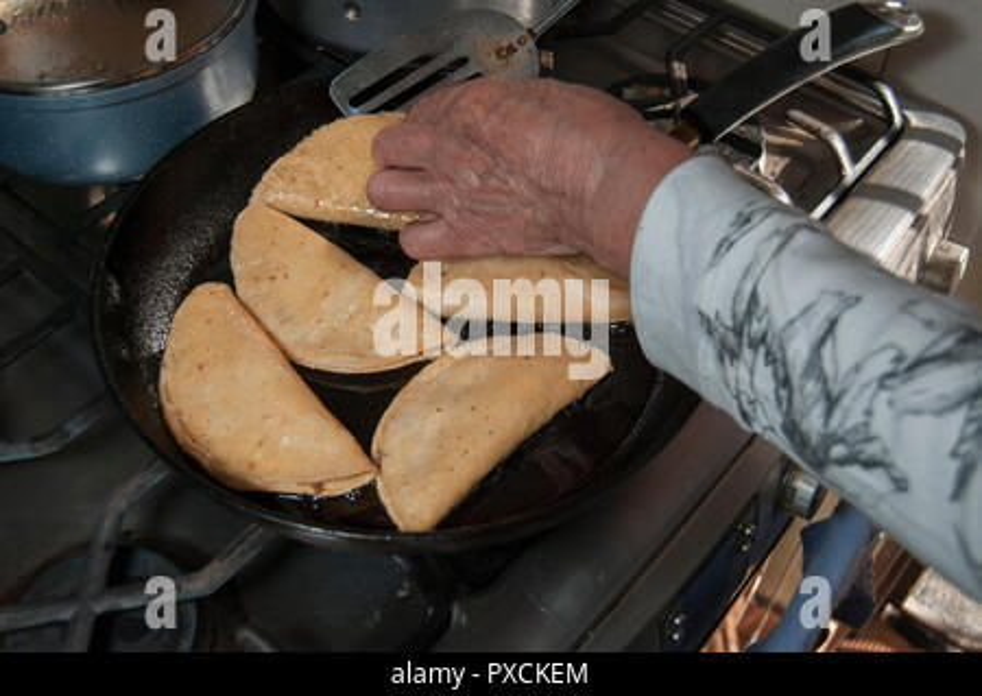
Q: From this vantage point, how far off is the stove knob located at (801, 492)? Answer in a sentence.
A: The range from the camera to the stove knob located at (801, 492) is 70.0 cm.
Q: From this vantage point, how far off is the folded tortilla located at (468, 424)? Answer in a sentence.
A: The distance from the camera to the folded tortilla located at (468, 424) is 72.1 cm.
